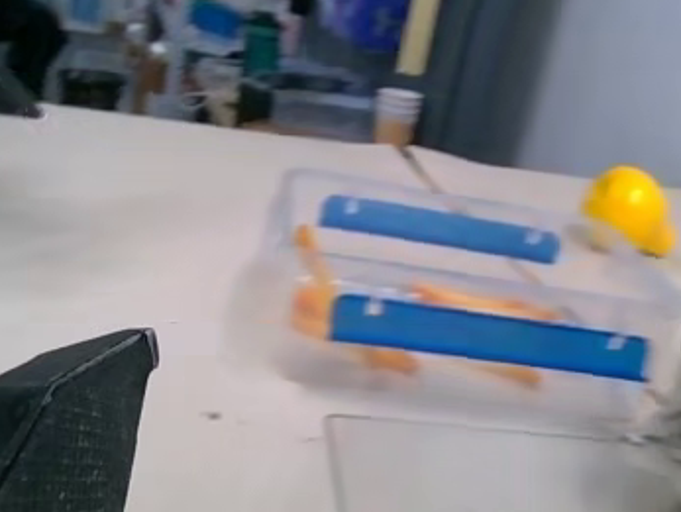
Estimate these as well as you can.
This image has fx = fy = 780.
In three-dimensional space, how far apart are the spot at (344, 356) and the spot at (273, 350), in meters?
0.034 m.

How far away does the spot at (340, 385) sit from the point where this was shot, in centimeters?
35.2 cm.

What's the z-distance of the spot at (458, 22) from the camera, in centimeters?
115.8 cm.

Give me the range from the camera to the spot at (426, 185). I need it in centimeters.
70.3 cm.

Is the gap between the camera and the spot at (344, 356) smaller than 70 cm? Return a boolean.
True

